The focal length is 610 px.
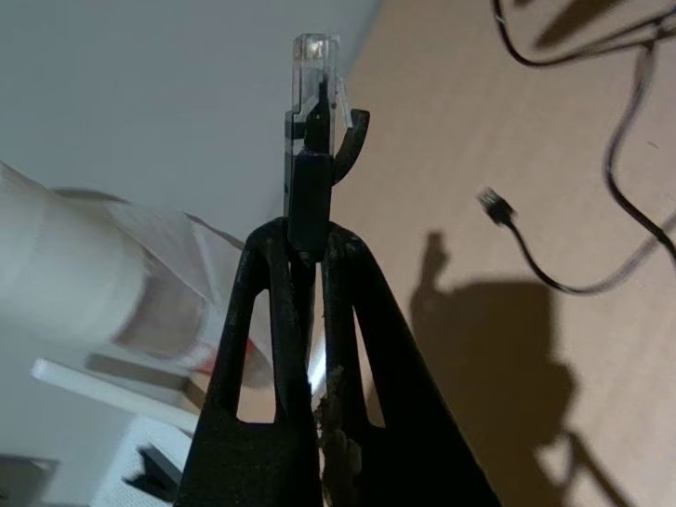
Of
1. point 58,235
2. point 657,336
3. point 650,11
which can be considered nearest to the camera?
point 58,235

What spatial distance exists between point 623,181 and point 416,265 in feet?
0.462

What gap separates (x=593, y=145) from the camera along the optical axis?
422mm

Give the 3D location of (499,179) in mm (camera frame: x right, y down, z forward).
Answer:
(111, -52, 446)

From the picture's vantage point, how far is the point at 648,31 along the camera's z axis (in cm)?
43.4

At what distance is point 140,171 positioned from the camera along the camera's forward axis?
433 millimetres

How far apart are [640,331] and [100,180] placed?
354mm

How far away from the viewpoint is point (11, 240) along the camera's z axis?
279mm

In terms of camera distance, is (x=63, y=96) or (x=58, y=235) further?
(x=63, y=96)

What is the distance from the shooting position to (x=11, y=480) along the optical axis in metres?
0.410

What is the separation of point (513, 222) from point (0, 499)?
417 millimetres

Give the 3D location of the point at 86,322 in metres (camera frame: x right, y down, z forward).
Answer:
(-0.139, 0.038, 0.317)

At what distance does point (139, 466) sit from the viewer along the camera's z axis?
463 mm

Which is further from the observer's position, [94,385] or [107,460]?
[107,460]

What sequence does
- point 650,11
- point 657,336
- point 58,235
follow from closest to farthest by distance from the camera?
point 58,235
point 657,336
point 650,11

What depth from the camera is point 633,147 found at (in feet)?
1.343

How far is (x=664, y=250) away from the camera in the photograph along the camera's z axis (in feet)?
1.236

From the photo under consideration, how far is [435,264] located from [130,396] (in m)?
0.237

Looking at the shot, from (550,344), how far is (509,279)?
51 millimetres

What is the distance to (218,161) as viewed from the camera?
0.483 meters

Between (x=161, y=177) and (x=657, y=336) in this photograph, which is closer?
(x=657, y=336)

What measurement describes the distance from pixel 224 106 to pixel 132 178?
0.319ft

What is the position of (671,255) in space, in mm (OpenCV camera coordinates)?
(189, 2, 374)
